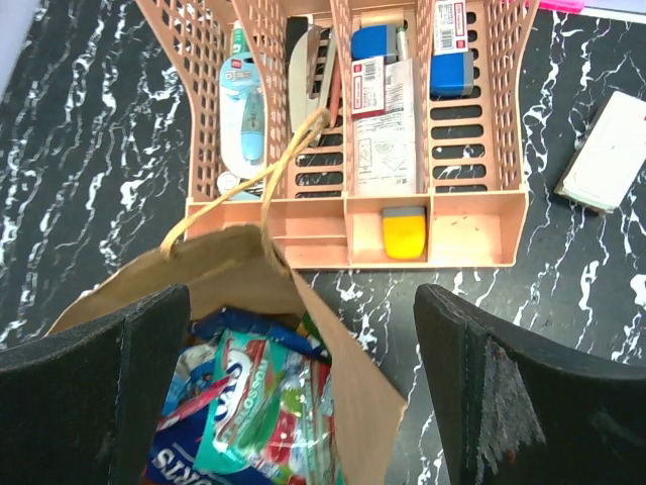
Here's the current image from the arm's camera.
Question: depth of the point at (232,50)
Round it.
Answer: about 0.50m

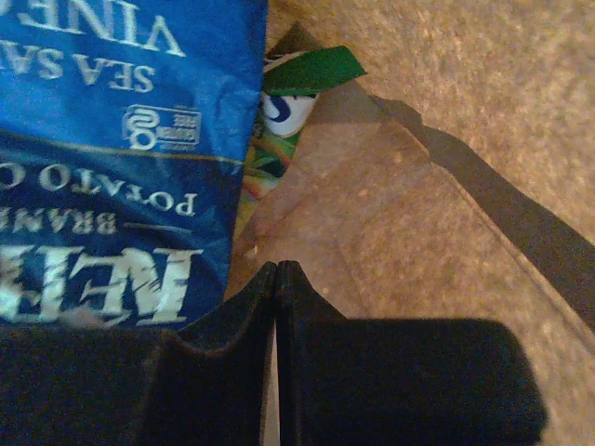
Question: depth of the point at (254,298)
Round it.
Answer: about 0.10m

